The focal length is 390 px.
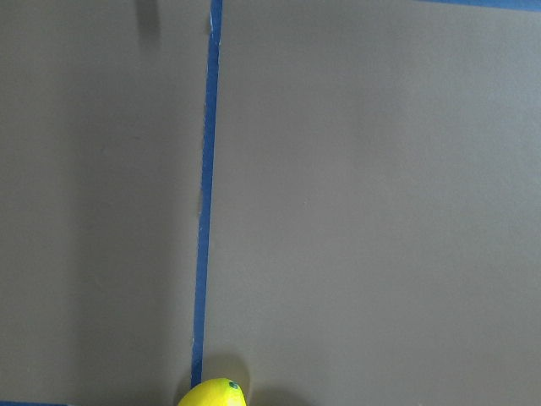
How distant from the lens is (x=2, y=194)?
1.131ft

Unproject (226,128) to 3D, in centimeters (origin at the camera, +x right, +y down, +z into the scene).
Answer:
(-3.9, -6.5, 34.3)

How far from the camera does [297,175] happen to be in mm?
349

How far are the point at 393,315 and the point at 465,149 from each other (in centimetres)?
16.5

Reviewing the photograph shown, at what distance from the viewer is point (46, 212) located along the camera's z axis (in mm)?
347

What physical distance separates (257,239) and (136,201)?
0.371 feet

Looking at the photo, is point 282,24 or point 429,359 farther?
point 429,359

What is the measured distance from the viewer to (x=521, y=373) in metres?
0.375

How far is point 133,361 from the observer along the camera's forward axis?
1.197 feet

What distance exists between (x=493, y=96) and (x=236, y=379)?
0.348m

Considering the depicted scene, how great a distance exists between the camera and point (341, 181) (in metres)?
0.351

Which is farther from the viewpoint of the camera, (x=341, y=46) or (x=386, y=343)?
(x=386, y=343)

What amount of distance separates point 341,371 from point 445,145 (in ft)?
0.758

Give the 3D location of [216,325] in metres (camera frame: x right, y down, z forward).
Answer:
(-0.051, 0.115, 0.363)

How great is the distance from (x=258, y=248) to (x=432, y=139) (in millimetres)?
184

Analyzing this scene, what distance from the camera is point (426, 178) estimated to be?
35.2 centimetres

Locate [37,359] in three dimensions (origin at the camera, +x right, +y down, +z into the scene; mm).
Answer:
(-218, 147, 363)

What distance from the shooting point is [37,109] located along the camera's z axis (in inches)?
13.27

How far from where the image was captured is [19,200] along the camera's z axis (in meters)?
0.346

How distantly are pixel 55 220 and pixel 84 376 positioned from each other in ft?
0.491

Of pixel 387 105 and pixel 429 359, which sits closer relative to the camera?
pixel 387 105
